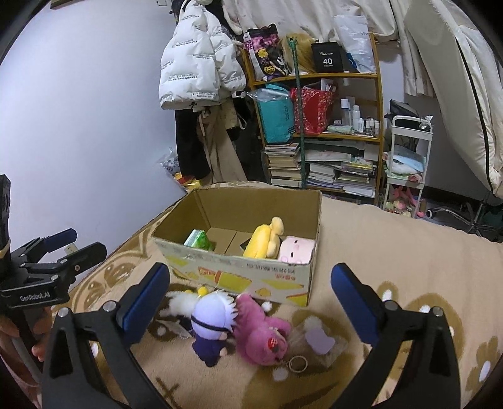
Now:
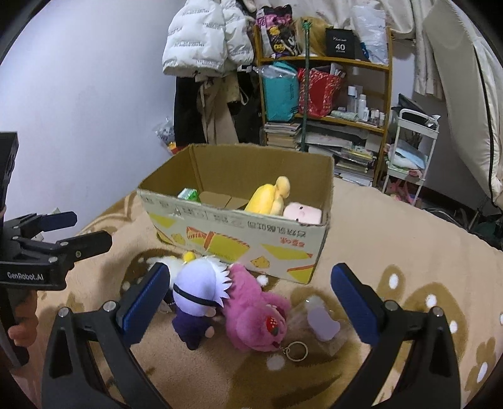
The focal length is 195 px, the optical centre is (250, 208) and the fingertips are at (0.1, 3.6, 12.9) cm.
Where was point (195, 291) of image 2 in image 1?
[209, 320]
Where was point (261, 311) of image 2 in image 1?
[264, 334]
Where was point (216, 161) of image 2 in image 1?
[219, 202]
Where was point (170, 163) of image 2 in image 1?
[177, 208]
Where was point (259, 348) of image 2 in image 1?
[265, 363]
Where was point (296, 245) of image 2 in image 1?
[289, 279]
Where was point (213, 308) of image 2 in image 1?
[225, 333]
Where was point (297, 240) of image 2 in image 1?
[288, 275]
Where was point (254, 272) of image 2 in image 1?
[259, 300]
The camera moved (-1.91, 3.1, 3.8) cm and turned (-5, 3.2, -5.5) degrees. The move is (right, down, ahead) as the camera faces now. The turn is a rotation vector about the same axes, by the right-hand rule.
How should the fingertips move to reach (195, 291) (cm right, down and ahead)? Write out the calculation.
In image 1: (209, 320)
Lens distortion: too large to triangulate
Estimated depth ≈ 17.2 cm
Right of the camera ≈ -5.4 cm
Down from the camera ≈ 8.1 cm
Offset = (right, down, depth) − fingertips = (-5.4, 8.1, 17.2) − (0.1, 3.6, 12.9) = (-5.5, 4.5, 4.3) cm
Would closing now pinch that exact spot? no
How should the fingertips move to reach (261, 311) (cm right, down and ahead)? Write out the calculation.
In image 1: (264, 334)
Lens distortion: large, but it has little effect on this depth
Corrected for the turn = (264, 334) rotated by (5, -3.2, 5.5) degrees = (242, 311)
Shift in x = 242 − 261 = -19 px
Pixels from centre = 242 − 250 = -8 px
Depth = (focal length × move right − pixels from centre × move ahead) ÷ shift = (195 × (-1.91) − (-8) × 3.8) ÷ (-19) = (-372.45 − (-30.4)) ÷ (-19) = -342.05 ÷ (-19) = 18.0 cm
Right of the camera ≈ 1.1 cm
Down from the camera ≈ 10.6 cm
Offset = (right, down, depth) − fingertips = (1.1, 10.6, 18.0) − (0.1, 3.6, 12.9) = (1.0, 7.0, 5.1) cm
Would closing now pinch that exact spot? no
